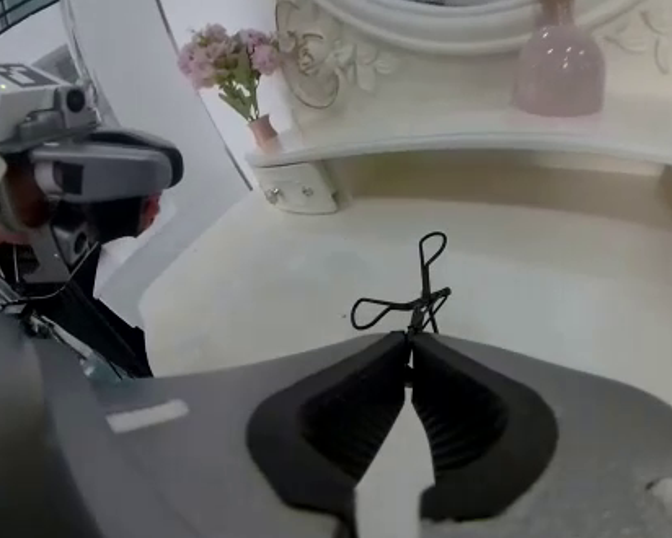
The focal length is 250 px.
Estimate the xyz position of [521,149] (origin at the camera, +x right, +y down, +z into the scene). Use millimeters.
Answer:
(130, -84, 128)

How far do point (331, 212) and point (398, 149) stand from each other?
14.9 centimetres

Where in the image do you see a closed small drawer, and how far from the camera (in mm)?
(297, 191), 328 mm

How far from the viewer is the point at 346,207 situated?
0.33 meters

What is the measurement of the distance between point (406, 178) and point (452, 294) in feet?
0.65

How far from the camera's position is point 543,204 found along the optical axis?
0.588 ft

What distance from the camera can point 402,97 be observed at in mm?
258

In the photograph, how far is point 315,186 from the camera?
0.995ft

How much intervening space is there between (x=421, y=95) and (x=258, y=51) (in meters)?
0.24

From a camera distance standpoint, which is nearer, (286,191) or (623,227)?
(623,227)

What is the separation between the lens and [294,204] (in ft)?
1.16

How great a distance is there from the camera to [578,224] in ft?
0.48

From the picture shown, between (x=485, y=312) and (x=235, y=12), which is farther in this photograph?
(x=235, y=12)

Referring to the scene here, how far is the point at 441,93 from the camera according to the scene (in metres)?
0.22

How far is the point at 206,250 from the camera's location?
1.422ft

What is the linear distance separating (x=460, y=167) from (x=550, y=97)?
169mm

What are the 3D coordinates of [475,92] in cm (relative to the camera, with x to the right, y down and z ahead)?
(14.5, -19.4, 19.4)

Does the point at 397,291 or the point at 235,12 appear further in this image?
the point at 235,12
